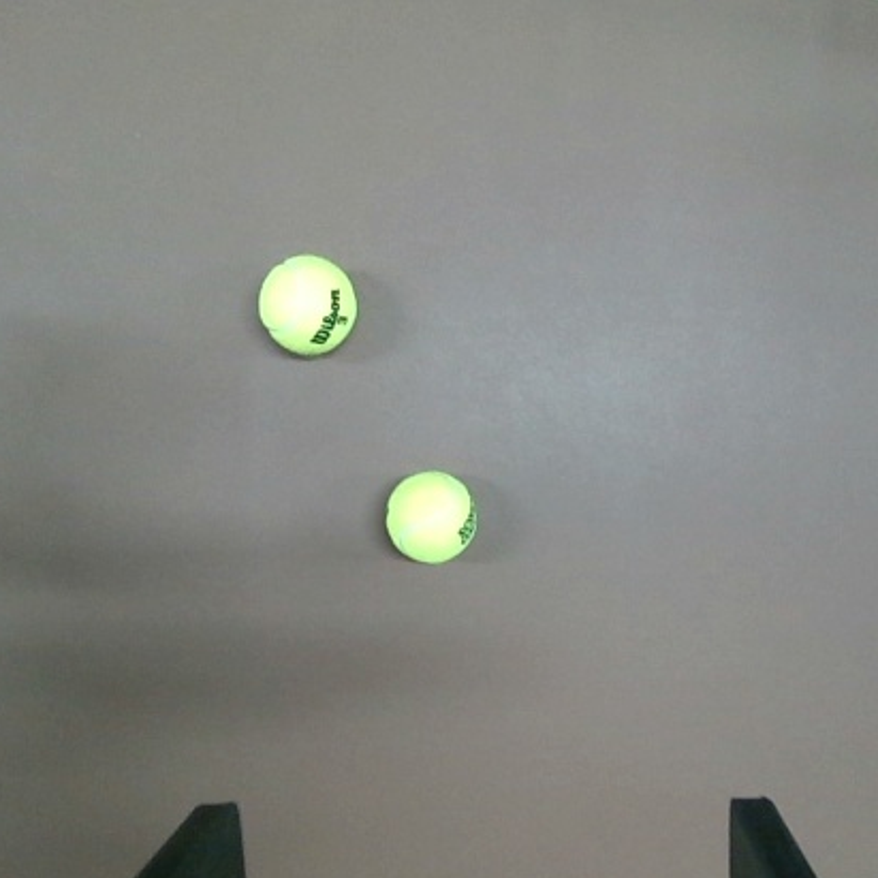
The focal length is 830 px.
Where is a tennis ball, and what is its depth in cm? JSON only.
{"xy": [306, 306], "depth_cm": 56.8}
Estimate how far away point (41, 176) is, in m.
0.594
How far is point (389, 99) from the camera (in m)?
0.619
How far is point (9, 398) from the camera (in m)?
0.606
